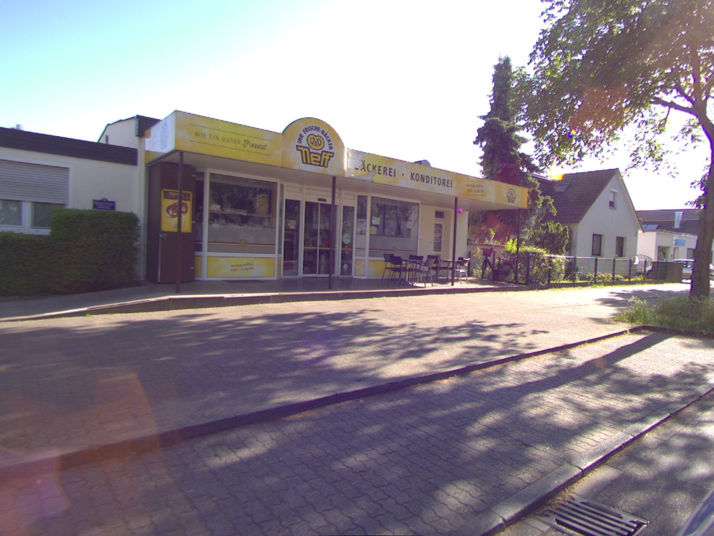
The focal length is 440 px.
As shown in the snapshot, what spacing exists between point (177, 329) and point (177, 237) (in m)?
4.15

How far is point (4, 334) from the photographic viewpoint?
5696 mm

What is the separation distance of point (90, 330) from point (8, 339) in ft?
2.83

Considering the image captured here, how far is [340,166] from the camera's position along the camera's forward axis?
34.7 ft

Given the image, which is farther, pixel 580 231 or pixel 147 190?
pixel 580 231

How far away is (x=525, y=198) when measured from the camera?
1544 cm

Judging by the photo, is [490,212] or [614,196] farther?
[614,196]

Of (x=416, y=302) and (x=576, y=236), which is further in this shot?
(x=576, y=236)

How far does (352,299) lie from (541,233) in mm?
13303

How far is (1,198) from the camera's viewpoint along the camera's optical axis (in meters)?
9.09

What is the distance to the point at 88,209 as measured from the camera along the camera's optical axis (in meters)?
8.50

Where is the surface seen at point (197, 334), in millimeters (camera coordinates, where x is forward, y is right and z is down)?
(6161, -2179, 873)

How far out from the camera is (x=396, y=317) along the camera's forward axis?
26.8 feet

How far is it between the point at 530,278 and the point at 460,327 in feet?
30.3

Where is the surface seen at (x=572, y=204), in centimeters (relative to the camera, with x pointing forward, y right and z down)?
(2432, 1208, -341)

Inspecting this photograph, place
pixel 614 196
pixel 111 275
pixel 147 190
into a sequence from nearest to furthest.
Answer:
pixel 111 275 → pixel 147 190 → pixel 614 196

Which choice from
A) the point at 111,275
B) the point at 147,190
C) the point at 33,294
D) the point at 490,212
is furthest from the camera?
the point at 490,212

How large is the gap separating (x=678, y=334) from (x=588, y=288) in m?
8.13

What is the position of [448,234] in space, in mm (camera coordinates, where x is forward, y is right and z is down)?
(17256, 3623, -1273)

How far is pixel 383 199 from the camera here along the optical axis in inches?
604

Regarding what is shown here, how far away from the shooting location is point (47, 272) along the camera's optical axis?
820cm

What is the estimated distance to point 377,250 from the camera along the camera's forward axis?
45.5 feet

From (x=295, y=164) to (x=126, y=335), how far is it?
526 cm
